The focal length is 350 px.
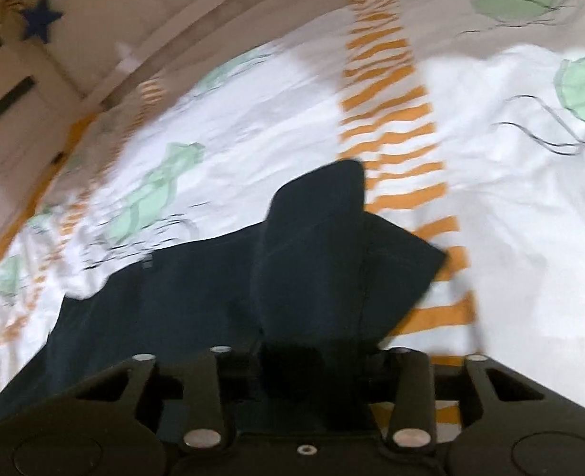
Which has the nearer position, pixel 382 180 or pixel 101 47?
pixel 382 180

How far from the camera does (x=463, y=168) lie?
0.707 ft

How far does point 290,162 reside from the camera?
35.3 centimetres

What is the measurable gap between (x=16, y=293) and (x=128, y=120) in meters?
0.697

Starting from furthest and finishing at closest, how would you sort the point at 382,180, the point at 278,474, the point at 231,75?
the point at 231,75, the point at 382,180, the point at 278,474

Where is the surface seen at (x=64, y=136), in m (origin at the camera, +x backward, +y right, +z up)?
(-1.213, -0.946, 0.428)

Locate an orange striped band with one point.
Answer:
(391,97)

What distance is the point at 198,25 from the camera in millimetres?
1050

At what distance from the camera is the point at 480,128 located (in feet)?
0.746

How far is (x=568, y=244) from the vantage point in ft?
0.450

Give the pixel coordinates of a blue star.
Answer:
[41,24]

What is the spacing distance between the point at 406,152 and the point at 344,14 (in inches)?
21.22

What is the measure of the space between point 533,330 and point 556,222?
62mm

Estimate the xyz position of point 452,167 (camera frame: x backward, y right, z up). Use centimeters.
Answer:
(-22.2, 10.8, 4.9)

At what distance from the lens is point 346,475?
47 millimetres

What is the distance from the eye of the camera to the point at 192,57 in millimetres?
1096

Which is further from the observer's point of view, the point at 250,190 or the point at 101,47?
the point at 101,47

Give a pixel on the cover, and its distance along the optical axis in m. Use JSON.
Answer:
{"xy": [543, 226], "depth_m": 0.152}

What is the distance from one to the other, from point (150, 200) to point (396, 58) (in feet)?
1.365

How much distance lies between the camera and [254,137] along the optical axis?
17.65 inches
